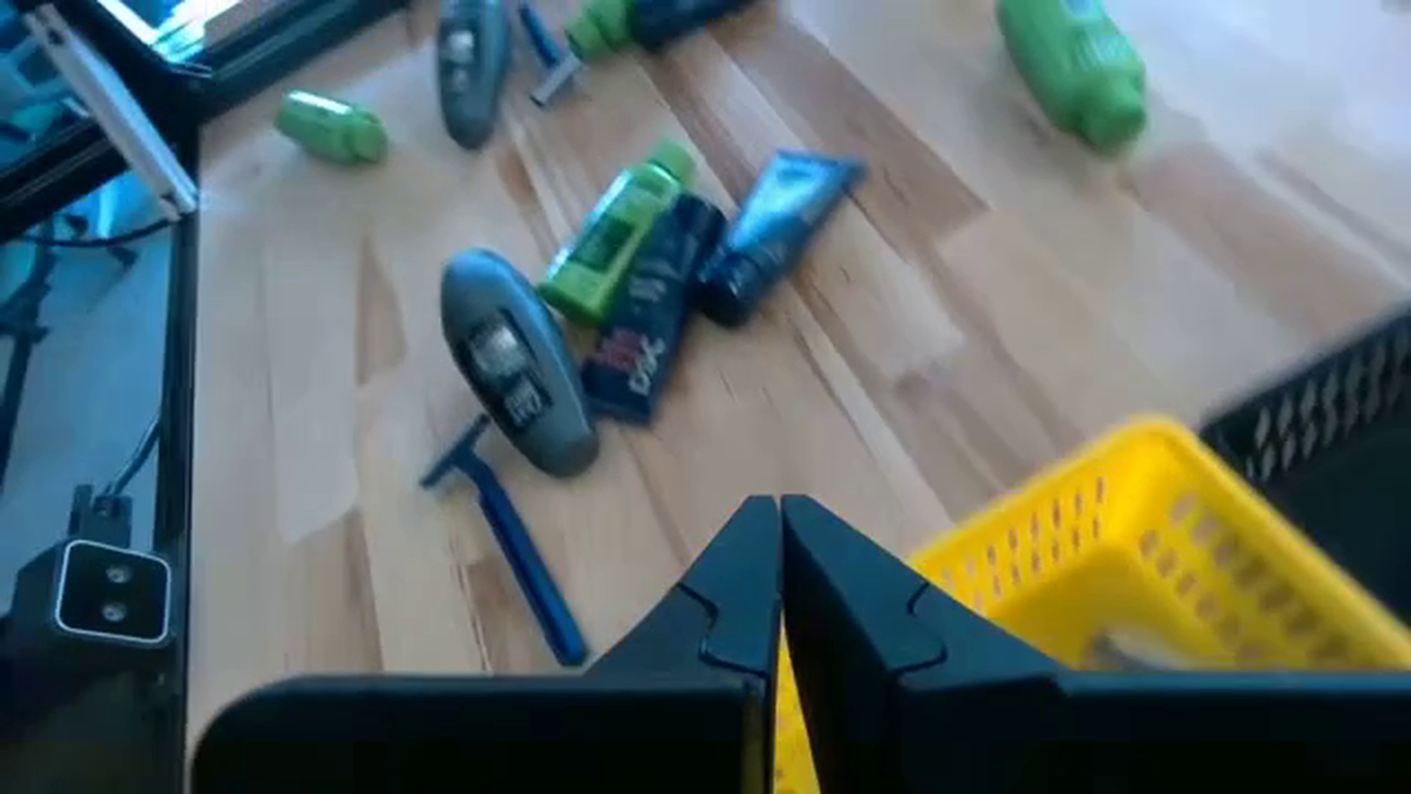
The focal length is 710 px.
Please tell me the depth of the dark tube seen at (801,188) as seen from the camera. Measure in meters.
approx. 0.317 meters

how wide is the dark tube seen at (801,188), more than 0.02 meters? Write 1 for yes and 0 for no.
1

